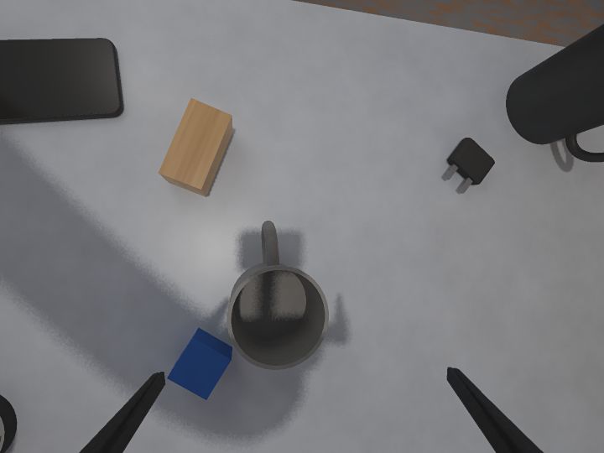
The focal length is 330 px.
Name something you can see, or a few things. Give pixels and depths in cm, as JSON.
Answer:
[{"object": "phone", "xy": [59, 80], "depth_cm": 28.9}, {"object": "mug", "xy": [276, 311], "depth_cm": 31.4}, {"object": "plug", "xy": [469, 164], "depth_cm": 35.1}, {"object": "block", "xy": [201, 364], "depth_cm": 26.8}]

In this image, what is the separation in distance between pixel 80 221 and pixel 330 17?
1.043 ft

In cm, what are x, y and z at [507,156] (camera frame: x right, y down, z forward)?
(23.4, -8.0, 37.8)

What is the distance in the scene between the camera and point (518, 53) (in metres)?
0.391

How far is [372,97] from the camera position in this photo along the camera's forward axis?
0.352m

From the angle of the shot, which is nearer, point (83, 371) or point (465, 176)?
point (83, 371)

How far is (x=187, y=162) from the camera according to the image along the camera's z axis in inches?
10.76

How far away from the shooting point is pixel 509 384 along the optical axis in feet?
1.176

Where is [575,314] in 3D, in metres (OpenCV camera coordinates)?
(0.314, 0.101, 0.380)

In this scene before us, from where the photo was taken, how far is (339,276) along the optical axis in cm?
33.2

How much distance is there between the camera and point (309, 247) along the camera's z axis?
32.8cm

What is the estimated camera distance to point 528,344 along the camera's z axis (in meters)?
0.366

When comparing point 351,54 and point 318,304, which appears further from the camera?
point 351,54

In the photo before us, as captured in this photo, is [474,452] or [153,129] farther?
[474,452]

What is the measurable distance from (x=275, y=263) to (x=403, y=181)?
17.8 centimetres

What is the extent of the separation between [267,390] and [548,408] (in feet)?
1.026

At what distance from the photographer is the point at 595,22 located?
4.811ft

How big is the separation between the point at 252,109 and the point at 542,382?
428mm
